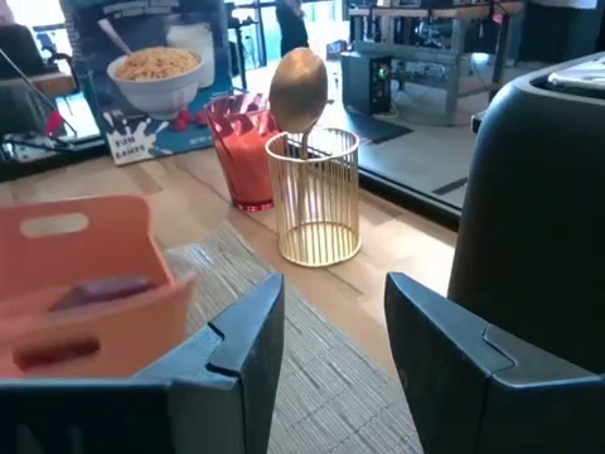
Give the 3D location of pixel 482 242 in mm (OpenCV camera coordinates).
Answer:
(79, 7, 180)

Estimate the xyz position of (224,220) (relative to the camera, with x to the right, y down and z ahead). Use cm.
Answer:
(-8.3, -0.7, 44.3)

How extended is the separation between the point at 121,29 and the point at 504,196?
0.60m

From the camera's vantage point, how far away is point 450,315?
8.0 centimetres

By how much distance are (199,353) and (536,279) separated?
0.475ft

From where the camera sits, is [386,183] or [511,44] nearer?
[386,183]

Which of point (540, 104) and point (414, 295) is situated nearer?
point (414, 295)

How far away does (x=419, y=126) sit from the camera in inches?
105.57

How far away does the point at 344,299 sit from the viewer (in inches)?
11.73

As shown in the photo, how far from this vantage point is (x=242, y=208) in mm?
461

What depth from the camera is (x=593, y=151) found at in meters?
0.13

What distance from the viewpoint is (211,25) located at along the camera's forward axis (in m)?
0.63

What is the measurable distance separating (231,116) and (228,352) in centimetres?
38.3

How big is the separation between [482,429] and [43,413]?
0.06 meters

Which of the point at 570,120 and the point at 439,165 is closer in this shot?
the point at 570,120

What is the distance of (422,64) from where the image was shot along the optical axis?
10.759ft

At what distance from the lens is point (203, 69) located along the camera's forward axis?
2.125ft

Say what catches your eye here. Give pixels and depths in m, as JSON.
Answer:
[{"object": "spoon", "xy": [296, 86], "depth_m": 0.291}]
